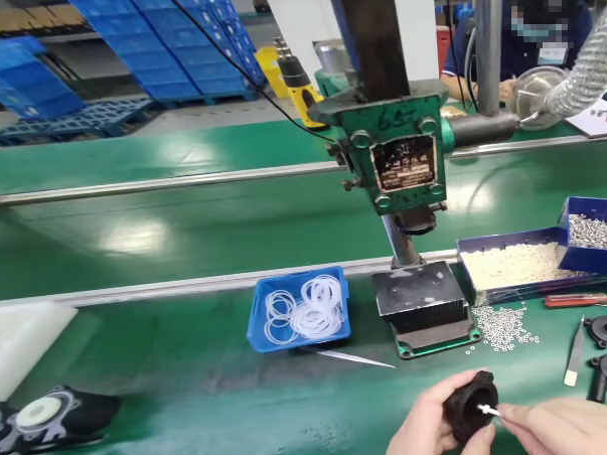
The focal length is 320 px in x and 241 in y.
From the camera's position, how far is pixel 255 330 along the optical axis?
43.7cm

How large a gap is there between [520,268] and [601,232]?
129mm

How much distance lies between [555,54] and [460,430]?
1.338 meters

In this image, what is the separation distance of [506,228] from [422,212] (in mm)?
770

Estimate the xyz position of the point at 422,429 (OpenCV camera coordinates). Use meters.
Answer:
(0.072, 0.182, 0.182)

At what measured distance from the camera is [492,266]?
0.417m

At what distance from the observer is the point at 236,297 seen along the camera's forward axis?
22.65 inches

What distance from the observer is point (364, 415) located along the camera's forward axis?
1.080 ft

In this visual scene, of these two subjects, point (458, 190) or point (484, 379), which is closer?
point (484, 379)

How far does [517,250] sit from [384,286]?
24.1cm

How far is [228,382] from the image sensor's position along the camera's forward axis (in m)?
0.442

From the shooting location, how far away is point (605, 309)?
0.300 metres

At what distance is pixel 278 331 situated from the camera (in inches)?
18.35

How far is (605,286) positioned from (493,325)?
0.193 metres

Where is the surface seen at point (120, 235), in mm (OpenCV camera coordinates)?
(-446, 42, 1118)

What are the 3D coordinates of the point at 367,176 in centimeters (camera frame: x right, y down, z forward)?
(3.8, -4.2, 20.3)

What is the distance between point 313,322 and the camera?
45.1 cm

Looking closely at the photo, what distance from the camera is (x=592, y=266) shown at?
0.293 metres

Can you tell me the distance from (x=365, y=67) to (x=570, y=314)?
424 millimetres
